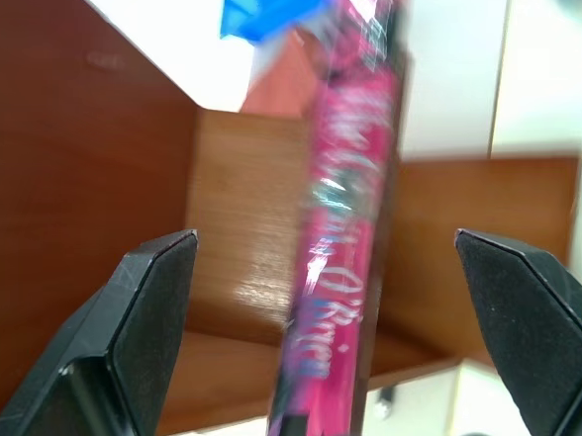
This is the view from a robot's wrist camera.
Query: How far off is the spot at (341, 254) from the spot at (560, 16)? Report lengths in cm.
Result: 29.1
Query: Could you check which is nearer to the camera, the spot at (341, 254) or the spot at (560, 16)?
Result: spot at (341, 254)
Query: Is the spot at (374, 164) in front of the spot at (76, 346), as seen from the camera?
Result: no
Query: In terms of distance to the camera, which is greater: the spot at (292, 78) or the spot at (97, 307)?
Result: spot at (292, 78)
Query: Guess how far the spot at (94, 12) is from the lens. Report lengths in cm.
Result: 19.0
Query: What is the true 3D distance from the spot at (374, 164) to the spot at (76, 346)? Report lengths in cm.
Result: 8.6
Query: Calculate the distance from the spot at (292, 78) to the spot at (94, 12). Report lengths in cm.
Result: 30.4
